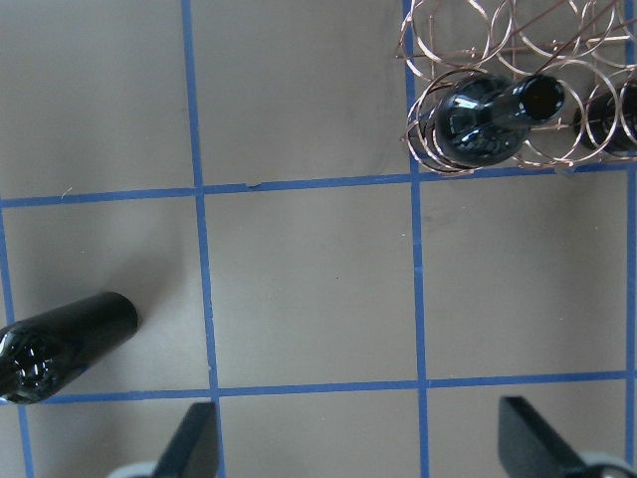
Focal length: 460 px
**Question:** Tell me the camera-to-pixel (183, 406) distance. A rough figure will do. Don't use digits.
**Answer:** twenty-two inches

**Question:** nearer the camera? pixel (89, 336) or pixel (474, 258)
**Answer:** pixel (89, 336)

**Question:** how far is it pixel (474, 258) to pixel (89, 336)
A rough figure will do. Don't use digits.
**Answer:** sixteen inches

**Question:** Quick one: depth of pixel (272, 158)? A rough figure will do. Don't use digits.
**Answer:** twenty inches

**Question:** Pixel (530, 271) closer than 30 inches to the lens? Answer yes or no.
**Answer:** yes

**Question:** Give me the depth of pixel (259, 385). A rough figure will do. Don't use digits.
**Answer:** twenty-one inches

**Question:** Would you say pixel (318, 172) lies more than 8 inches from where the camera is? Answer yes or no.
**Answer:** yes

